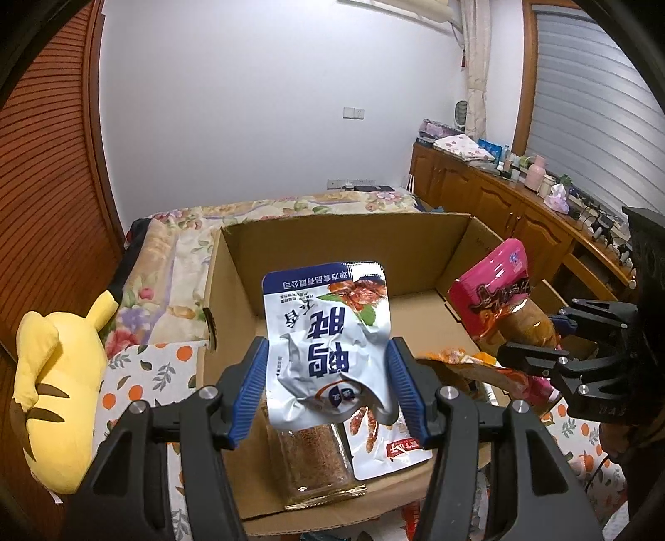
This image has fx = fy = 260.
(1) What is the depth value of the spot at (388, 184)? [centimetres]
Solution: 214.5 centimetres.
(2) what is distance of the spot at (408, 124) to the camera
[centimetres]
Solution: 180.6 centimetres.
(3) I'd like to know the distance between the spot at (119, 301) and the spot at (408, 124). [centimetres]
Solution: 222.7 centimetres.
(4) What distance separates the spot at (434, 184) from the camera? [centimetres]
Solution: 181.3 centimetres.
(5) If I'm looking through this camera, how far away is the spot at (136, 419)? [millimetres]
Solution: 51 millimetres.
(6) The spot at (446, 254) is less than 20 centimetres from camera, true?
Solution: No.
